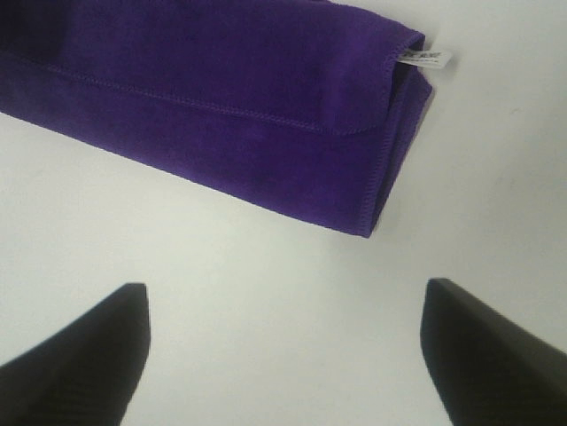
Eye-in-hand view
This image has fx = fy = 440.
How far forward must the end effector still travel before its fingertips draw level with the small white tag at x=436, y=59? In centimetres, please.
16.4 centimetres
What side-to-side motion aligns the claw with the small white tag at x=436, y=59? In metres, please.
Right by 0.091 metres
